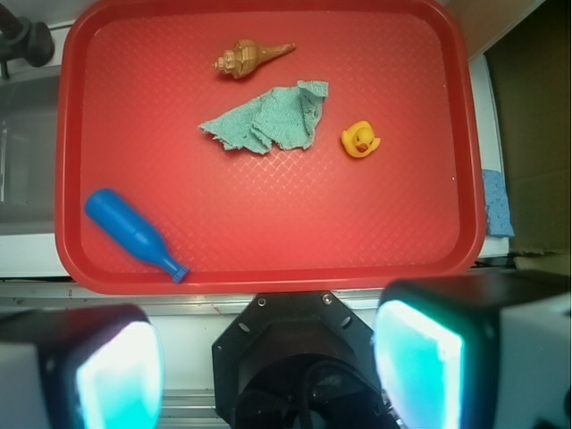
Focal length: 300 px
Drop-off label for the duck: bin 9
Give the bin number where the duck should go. The duck should go in bin 9.
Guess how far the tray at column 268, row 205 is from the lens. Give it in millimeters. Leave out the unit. 282
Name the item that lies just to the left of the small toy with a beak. A crumpled greenish cloth
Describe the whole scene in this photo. A red tray with a textured surface holds a blue bottle-shaped object, a crumpled greenish cloth, a yellow rubber duck and a brownish-gold spiral shell. Part of a grey sink-like basin shows at the left, and a blue piece of material lies outside the tray at the right. Dark gripper parts with glowing bluish-white pads are at the bottom of the view.
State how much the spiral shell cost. The photo doesn't show what the shell cost, so I can't tell.
